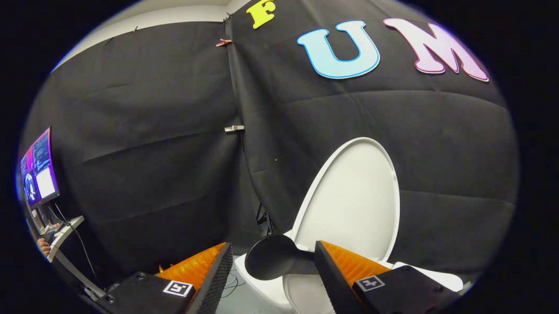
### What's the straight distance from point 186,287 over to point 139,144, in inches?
My estimate is 36.0 inches.

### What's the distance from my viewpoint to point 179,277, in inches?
I'd say 2.5 inches.

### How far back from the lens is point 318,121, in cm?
I'd estimate 75.1 centimeters.

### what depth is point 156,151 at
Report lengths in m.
It's 0.728 meters away.

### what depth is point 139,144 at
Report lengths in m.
0.665 meters.

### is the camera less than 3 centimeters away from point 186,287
No.

